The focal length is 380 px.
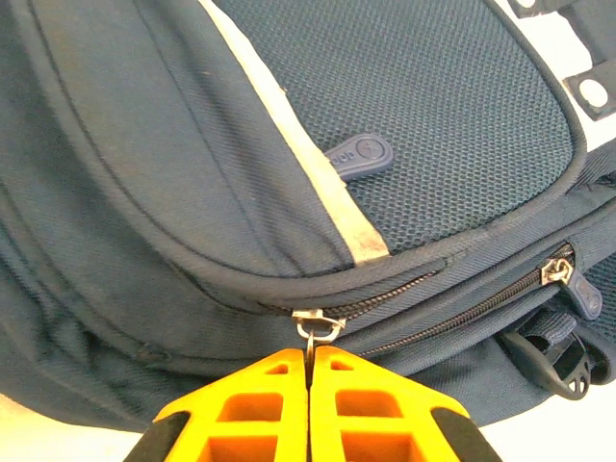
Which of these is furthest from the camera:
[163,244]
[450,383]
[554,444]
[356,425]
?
[554,444]

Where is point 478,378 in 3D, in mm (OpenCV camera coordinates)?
(66, 56, 142)

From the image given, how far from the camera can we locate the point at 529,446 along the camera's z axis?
18.6 cm

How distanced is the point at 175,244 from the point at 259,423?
0.05 m

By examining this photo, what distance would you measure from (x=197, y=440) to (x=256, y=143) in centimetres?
7.0

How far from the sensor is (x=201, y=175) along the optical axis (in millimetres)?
100

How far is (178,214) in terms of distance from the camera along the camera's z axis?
0.307ft

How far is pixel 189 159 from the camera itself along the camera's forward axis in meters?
0.10

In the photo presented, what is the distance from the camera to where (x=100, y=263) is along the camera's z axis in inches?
4.36

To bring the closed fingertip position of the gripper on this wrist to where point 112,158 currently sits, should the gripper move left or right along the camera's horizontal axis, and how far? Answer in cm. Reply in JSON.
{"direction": "left", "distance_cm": 5.1}

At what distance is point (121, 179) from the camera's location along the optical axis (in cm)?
9.4

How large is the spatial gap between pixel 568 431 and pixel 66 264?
24.2 cm

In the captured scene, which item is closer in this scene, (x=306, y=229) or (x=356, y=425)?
(x=356, y=425)

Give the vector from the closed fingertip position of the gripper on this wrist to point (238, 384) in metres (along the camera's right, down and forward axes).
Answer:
(-0.015, -0.005, -0.020)

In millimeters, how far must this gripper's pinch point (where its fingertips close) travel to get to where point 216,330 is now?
35

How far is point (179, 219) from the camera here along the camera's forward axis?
0.09m

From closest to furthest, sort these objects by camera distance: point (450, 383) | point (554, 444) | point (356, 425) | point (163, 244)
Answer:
1. point (356, 425)
2. point (163, 244)
3. point (450, 383)
4. point (554, 444)

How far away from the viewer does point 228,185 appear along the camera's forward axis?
0.10m

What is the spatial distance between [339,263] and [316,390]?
0.03m

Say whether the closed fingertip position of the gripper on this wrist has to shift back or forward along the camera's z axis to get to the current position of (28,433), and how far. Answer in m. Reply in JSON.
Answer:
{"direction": "forward", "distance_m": 0.054}

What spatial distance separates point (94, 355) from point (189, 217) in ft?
0.20

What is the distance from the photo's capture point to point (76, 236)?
0.11 m

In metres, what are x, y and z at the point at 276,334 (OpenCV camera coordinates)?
(-0.008, 0.031, 0.111)

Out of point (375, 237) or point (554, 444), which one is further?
point (554, 444)

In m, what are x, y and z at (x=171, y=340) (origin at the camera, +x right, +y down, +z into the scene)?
(-0.040, 0.033, 0.113)

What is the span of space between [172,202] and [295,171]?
0.104ft

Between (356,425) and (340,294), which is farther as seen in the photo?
(340,294)
